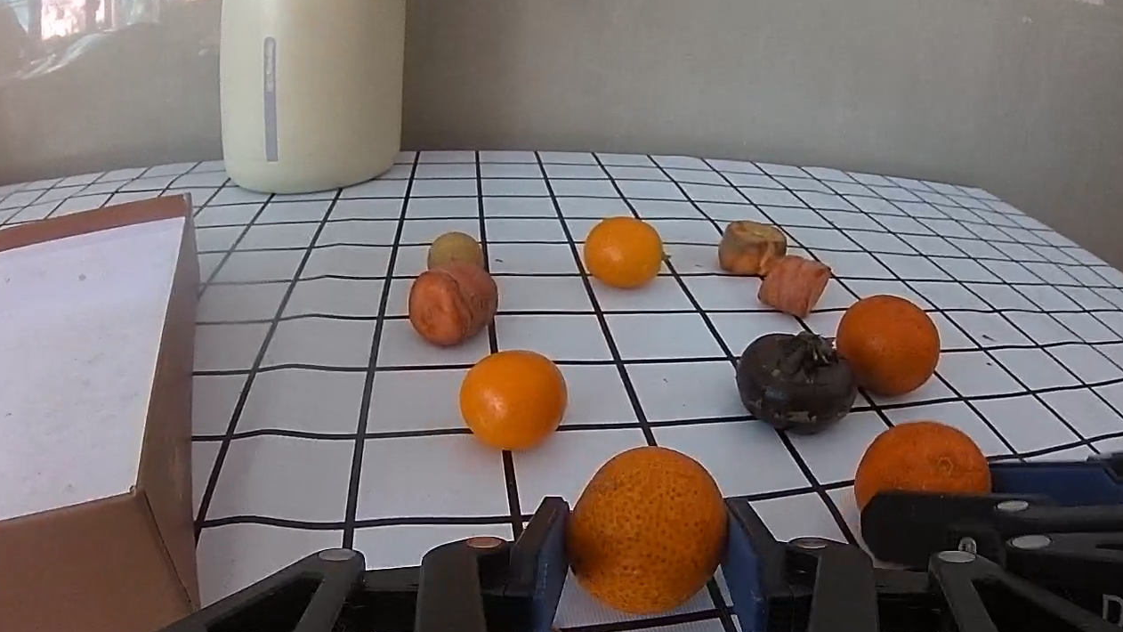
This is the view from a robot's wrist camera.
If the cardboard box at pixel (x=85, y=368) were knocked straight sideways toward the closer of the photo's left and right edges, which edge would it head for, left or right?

Left.

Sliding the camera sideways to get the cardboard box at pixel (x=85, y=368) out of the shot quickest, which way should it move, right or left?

Right.

